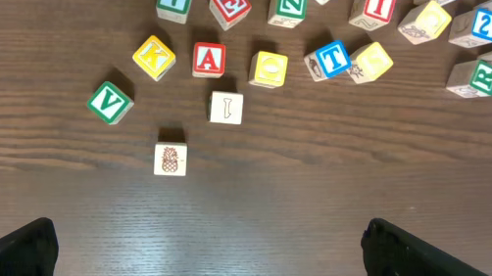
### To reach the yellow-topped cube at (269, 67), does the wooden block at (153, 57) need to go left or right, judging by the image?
right

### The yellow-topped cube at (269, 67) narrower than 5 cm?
yes

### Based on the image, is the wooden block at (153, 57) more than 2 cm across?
yes

